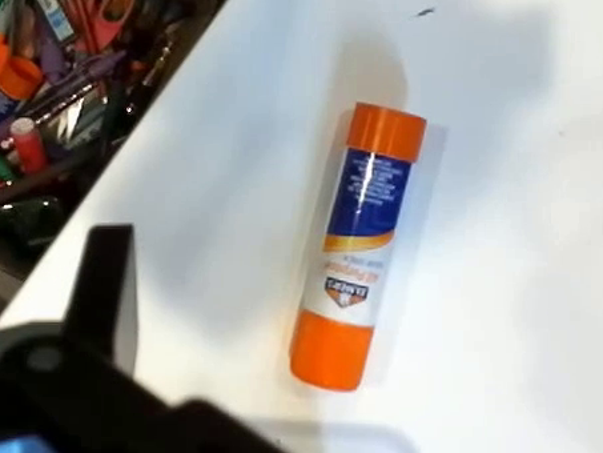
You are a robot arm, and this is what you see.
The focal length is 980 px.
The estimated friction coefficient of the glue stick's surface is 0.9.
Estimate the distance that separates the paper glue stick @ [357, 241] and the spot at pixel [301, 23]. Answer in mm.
85 millimetres
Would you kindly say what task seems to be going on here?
A gripper seems to be positioned near a glue stick, perhaps to pick it up.
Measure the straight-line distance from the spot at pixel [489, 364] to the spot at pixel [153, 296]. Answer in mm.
135 millimetres
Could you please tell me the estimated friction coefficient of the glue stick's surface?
It is 0.9.
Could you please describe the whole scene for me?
An Elmer's glue stick with an orange cap and base lies on a white surface. Part of a black gripper shows at the lower left. In the upper left corner, beyond the edge of the surface, there is a jumble of colourful items that look like pens and other stationery.
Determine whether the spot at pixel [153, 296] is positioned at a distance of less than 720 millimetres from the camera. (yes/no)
Yes
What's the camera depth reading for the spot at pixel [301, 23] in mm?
366 millimetres
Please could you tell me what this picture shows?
The picture shows an orange, white and blue glue stick lying on a white surface, with part of a black gripper at the lower left.
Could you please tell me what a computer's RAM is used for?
RAM temporarily holds the data and programs that a computer is currently using.
